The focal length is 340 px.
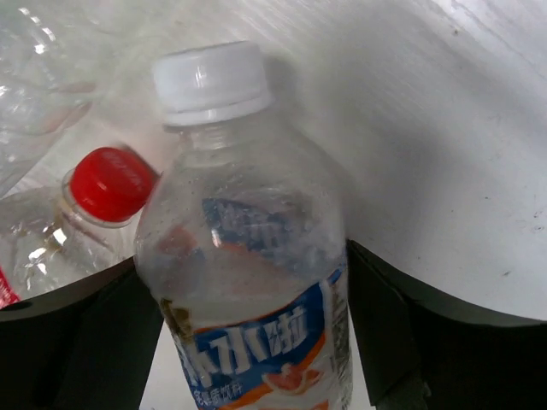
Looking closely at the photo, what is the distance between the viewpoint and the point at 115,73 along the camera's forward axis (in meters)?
0.14

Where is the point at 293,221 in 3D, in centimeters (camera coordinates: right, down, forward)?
(0.6, 0.4, 10.2)

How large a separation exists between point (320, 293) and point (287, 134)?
62mm

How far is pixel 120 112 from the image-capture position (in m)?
0.14

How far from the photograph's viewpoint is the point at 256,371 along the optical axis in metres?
0.10

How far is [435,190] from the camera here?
128 millimetres

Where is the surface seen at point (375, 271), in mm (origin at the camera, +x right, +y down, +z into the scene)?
(33, 20, 107)

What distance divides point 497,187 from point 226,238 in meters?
0.10

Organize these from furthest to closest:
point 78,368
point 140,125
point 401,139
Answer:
point 140,125, point 401,139, point 78,368

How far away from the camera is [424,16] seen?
0.10m

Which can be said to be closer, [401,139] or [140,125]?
[401,139]

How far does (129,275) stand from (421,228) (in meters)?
0.11

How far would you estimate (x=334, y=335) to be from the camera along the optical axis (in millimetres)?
109

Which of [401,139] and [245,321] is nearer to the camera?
[245,321]

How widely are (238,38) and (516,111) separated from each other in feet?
0.32

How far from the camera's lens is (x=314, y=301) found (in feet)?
0.33

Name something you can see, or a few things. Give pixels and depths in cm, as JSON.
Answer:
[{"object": "red-capped bottle", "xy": [107, 184], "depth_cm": 13.1}, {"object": "white-capped bottle", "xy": [239, 213], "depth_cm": 9.9}]

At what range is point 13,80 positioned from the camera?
14.8 centimetres
